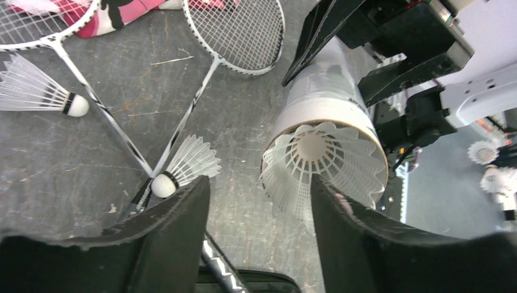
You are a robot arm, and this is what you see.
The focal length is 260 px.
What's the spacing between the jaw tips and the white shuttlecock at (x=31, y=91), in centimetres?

about 27.9cm

